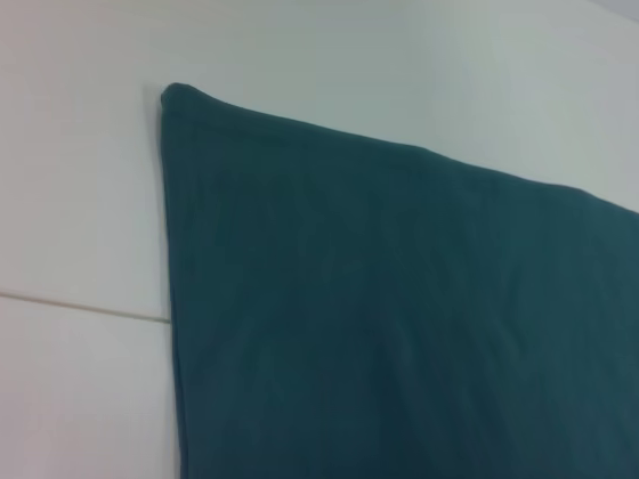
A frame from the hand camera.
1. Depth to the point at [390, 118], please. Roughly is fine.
about 48 centimeters
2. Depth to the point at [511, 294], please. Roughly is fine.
about 41 centimeters
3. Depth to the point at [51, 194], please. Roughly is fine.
about 32 centimeters
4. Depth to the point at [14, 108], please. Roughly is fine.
about 34 centimeters
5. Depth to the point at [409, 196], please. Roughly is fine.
about 43 centimeters
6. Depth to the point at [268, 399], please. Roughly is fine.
about 29 centimeters
